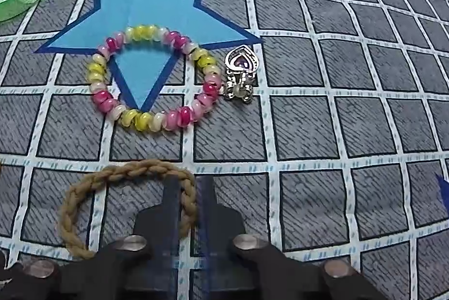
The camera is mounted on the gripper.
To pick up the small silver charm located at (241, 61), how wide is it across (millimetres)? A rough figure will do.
The small silver charm located at (241, 61): about 16 millimeters.
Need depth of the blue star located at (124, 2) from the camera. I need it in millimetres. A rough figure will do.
Estimated at 190 millimeters.
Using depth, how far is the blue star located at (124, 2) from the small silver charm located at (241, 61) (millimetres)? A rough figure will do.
They're about 90 millimeters apart.
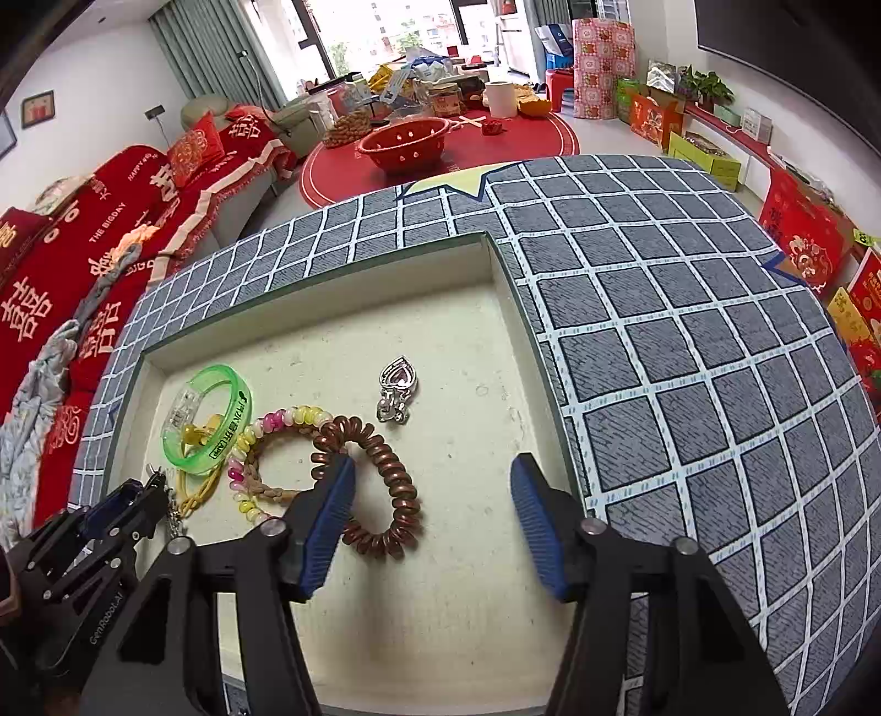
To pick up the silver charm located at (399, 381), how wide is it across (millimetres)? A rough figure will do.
The silver charm located at (399, 381): about 17 millimeters.
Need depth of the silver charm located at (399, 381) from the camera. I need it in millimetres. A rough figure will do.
Estimated at 163 millimeters.
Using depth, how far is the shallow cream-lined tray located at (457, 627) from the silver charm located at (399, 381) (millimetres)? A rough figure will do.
They're about 115 millimeters apart.
